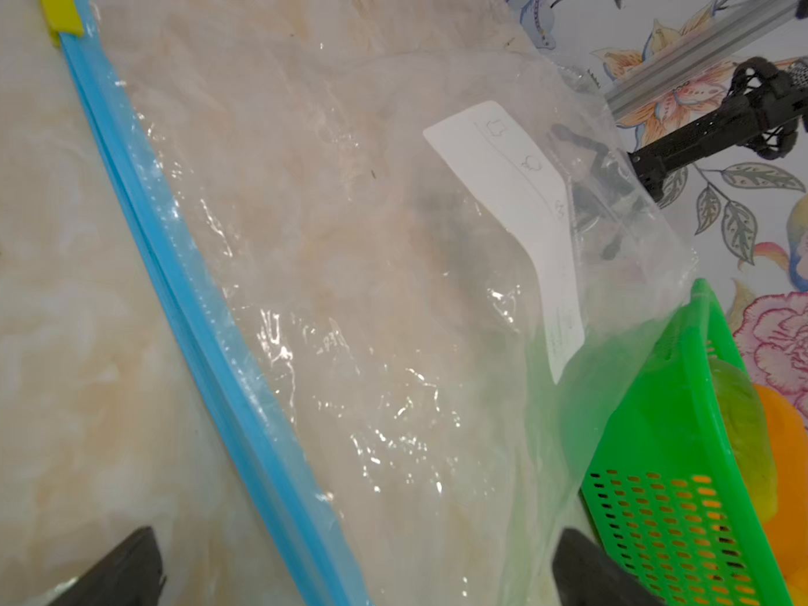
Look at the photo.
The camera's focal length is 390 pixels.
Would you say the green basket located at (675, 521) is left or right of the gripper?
right

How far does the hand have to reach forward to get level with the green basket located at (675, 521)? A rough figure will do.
about 11 centimeters

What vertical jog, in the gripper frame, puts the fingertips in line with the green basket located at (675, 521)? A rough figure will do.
down 12 centimeters

